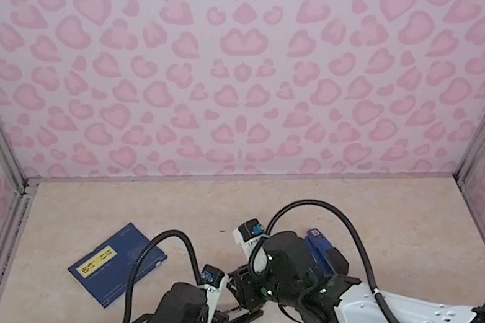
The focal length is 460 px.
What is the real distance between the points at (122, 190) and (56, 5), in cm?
46.5
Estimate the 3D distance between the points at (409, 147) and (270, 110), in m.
0.39
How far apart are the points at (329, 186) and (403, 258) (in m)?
0.27
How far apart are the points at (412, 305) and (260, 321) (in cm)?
43.6
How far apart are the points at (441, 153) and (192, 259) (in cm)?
82.5
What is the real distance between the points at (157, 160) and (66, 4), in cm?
43.3
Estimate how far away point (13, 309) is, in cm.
99.5
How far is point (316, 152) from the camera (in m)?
1.20
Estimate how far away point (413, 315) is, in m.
0.56
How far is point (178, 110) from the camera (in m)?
1.10
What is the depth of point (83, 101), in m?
1.08
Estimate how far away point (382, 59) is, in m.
1.01
